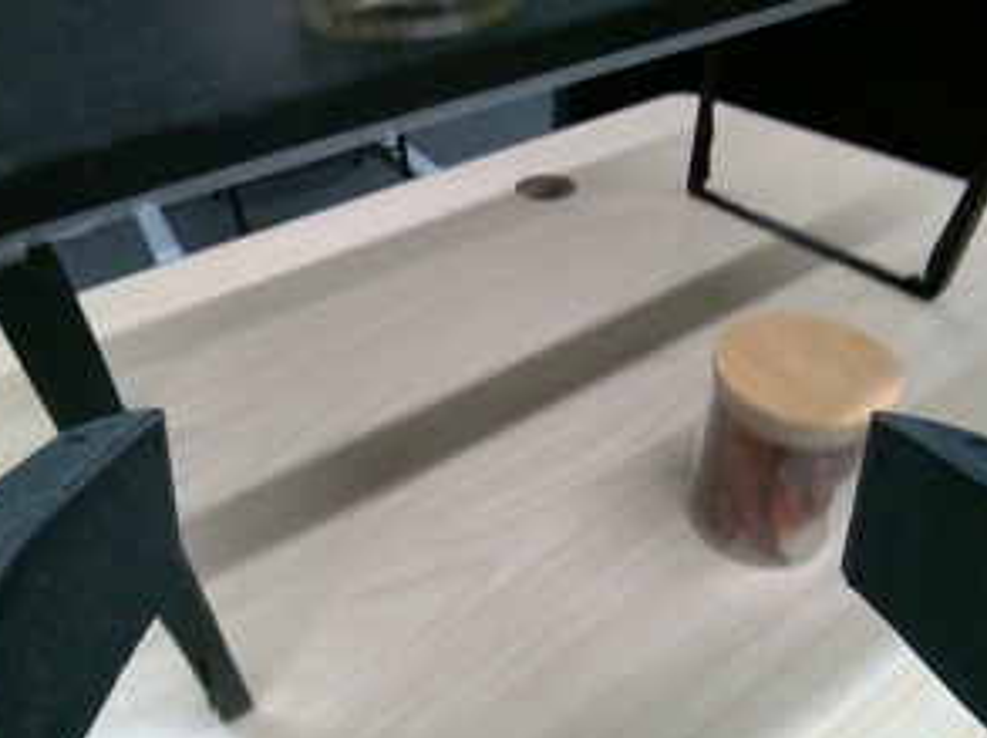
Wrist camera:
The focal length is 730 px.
Camera-to-round wooden lid range? I need it in centimeters.
Answer: around 27.5 cm
How much jaw opening does the round wooden lid require? I need it in centimeters.
Answer: around 6.7 cm
